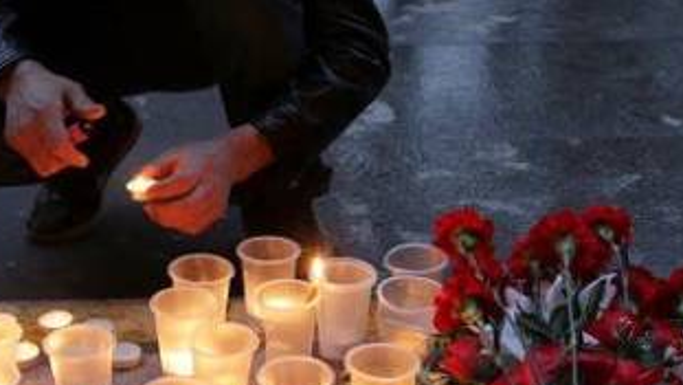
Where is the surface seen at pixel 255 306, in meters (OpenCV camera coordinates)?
(-0.15, 0.20, 2.42)

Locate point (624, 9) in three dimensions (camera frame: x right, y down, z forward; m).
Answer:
(0.97, -0.63, 4.93)

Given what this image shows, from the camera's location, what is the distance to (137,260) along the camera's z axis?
9.74 ft

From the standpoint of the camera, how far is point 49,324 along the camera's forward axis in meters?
2.49

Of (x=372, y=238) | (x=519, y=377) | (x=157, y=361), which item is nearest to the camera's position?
(x=519, y=377)

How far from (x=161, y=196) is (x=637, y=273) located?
0.79 meters

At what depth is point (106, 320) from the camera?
2528 mm

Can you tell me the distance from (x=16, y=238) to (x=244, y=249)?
2.49ft

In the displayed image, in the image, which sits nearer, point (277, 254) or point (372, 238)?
point (277, 254)

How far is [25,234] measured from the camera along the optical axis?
10.1ft

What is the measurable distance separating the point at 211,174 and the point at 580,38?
243 cm

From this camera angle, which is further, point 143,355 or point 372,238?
point 372,238

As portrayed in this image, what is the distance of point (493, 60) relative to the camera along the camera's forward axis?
4.33 m

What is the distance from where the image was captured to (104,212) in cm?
321

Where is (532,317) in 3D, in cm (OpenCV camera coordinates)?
(28, 18, 212)

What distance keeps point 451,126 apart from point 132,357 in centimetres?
156

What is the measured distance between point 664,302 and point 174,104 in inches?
78.2

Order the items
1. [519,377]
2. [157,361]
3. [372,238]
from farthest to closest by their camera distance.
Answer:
[372,238] > [157,361] > [519,377]

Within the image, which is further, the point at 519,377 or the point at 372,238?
the point at 372,238

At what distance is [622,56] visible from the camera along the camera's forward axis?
174 inches

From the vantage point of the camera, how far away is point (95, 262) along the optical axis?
2.96 m

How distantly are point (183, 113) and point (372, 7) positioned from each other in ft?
4.13

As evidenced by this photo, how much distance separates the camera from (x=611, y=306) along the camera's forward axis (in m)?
2.17
